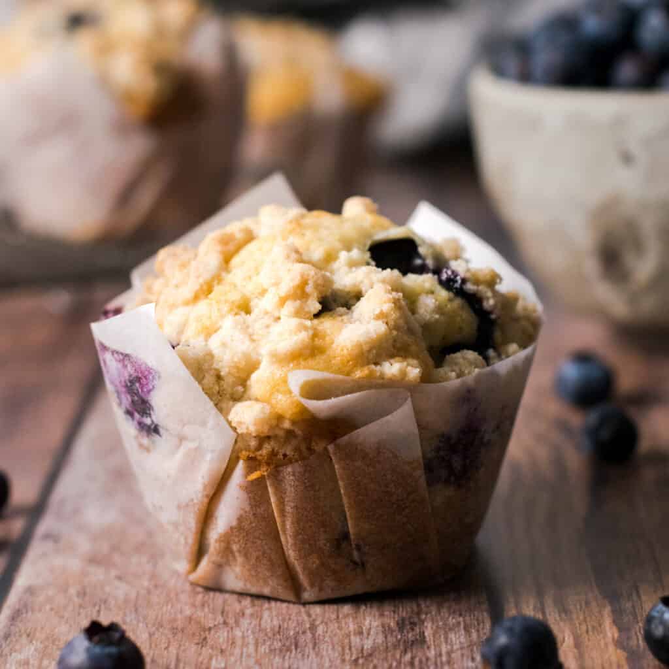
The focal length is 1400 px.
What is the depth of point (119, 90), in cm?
39.7
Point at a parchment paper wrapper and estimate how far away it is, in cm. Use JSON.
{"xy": [326, 494], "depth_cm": 24.5}
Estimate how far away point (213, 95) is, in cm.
41.6
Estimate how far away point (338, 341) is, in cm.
23.9
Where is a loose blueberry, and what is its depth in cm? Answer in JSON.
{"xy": [609, 434], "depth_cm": 31.1}
